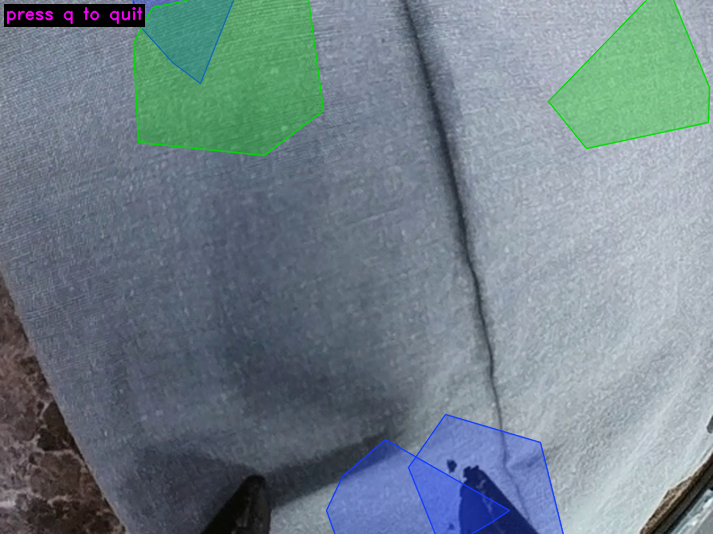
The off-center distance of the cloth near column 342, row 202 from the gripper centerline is 0.5cm to the left.
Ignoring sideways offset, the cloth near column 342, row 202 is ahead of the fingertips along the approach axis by 2.1cm.
